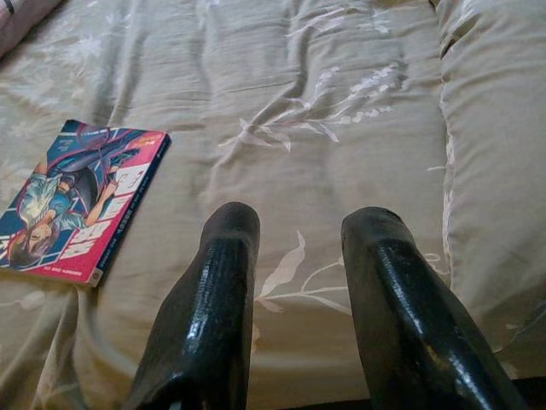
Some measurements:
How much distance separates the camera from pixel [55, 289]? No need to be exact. 36 cm
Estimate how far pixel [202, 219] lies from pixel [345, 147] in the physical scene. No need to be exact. 19 cm
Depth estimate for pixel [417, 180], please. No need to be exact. 37 cm
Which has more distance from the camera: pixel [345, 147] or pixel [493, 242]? Pixel [345, 147]
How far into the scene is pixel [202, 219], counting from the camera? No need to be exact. 39 cm
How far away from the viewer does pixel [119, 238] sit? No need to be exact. 38 cm
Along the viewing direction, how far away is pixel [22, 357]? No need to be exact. 33 cm
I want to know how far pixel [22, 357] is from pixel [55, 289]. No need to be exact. 7 cm
